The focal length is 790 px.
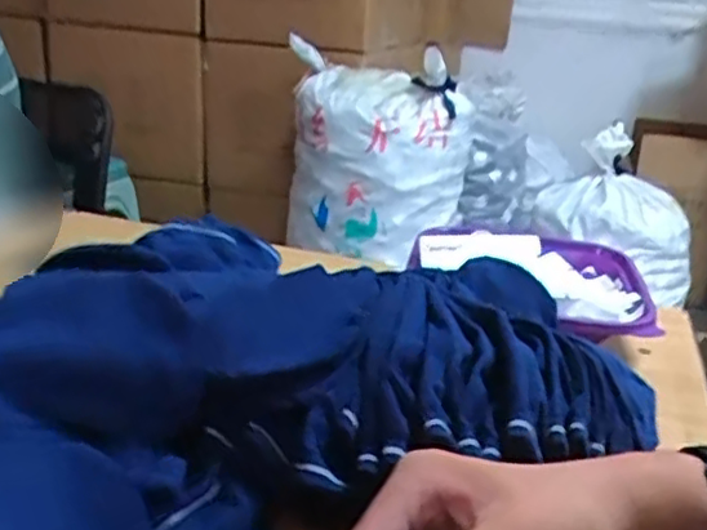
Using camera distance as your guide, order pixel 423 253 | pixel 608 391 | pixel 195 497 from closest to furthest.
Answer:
pixel 195 497 < pixel 608 391 < pixel 423 253

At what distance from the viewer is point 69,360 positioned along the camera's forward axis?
1.099 feet

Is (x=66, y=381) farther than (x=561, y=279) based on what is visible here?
No

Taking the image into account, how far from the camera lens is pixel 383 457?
1.115 feet

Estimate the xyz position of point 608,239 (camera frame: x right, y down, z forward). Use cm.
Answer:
(65.6, -6.6, 199.0)

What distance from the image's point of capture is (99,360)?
0.34m

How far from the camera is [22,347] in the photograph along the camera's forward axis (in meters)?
0.32

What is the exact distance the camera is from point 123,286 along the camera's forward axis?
371mm

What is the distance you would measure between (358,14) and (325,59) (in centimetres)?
50.0

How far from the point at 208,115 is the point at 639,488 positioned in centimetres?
225.6

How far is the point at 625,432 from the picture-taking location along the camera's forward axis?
0.42 metres

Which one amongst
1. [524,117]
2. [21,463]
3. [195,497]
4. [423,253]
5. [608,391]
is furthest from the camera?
[524,117]

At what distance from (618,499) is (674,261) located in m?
1.90

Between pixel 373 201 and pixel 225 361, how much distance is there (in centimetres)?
142.2

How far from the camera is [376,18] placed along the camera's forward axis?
84.61 inches

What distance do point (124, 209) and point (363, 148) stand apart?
0.75m

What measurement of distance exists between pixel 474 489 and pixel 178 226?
0.37 metres

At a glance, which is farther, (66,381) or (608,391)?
(608,391)

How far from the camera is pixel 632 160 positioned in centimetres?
262.1

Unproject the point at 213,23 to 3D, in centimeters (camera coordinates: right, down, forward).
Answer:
(-47.0, -81.2, 267.4)

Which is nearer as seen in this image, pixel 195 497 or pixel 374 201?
pixel 195 497

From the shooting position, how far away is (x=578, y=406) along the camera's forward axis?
1.263 feet

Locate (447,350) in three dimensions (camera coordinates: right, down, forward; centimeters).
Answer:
(4.5, 4.1, 37.9)
